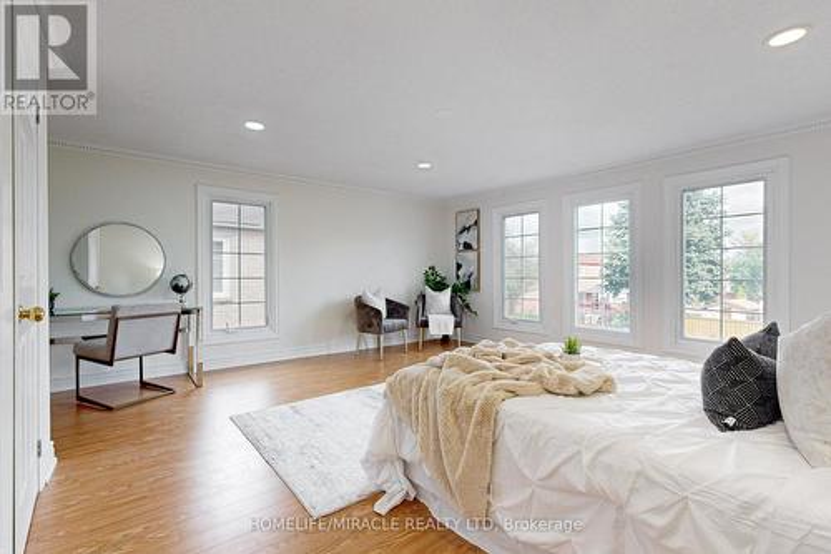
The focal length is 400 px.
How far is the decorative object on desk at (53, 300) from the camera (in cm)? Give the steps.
Opposite edges: (56, 291), (50, 315)
Actual size ≈ 23.7 cm
Size in the image = sqrt((56 - 50)^2 + (315 - 291)^2) = 25 px
Depth = focal length * actual size / size in the image = 400 * 23.7 / 25 = 379.2 cm
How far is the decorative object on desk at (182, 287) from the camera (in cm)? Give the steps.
Opposite edges: (170, 279), (184, 302)
Actual size ≈ 29.6 cm
Size in the image = sqrt((184 - 170)^2 + (302 - 279)^2) = 27 px
Depth = focal length * actual size / size in the image = 400 * 29.6 / 27 = 438.5 cm
